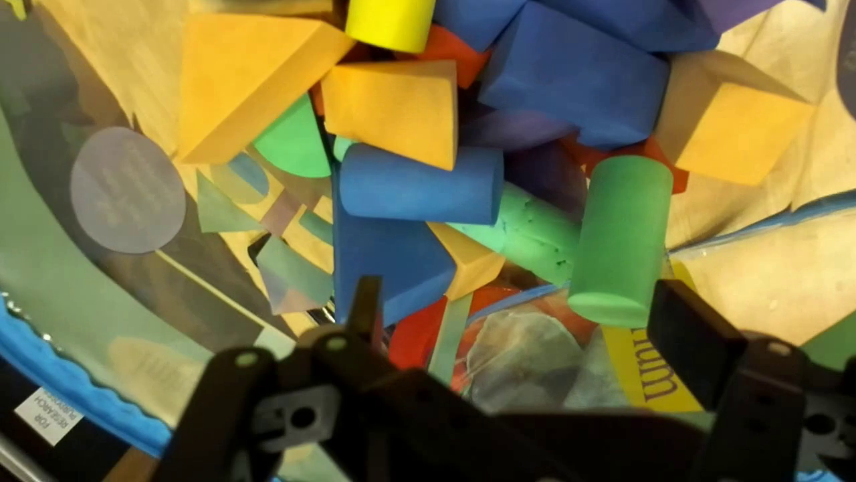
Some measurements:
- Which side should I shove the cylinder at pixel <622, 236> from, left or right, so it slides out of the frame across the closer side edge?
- left
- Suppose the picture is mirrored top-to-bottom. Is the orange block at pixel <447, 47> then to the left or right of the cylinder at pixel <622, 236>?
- left
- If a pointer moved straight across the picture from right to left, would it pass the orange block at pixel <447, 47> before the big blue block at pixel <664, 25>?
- no
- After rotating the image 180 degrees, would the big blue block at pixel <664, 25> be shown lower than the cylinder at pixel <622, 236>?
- yes
